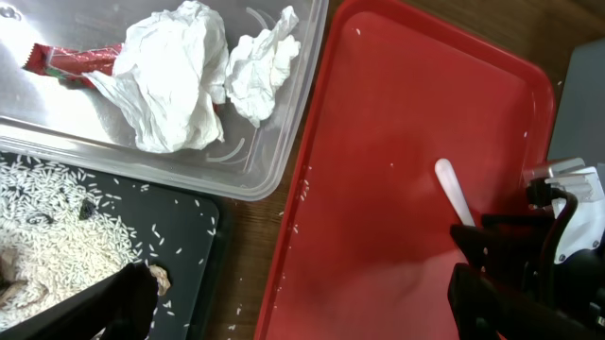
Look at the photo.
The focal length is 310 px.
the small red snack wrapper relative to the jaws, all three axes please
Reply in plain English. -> 7.0 in to the left, 1.8 in up and 6.5 in forward from the fingertips.
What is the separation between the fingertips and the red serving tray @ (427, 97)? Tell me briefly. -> Something like 11.9 in.
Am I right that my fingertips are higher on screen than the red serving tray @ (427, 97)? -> No.
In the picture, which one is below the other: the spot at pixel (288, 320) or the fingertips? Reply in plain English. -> The spot at pixel (288, 320) appears below the fingertips in the picture.
